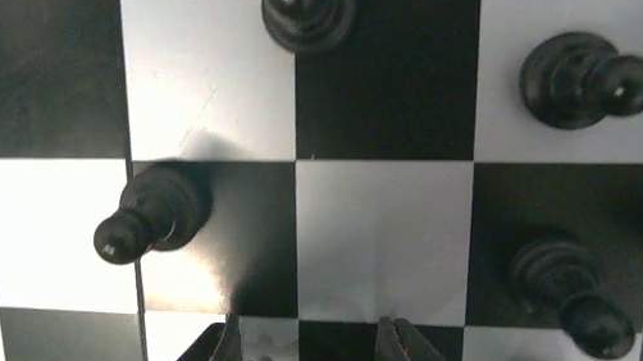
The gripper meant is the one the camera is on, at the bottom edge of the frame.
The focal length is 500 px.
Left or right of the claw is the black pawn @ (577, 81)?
right
